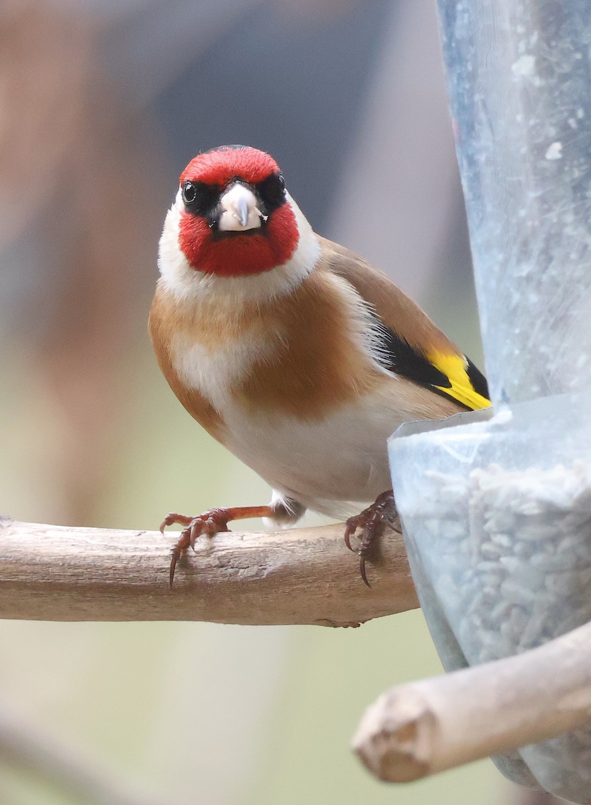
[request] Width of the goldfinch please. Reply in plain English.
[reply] It measures about 5.1 centimeters.
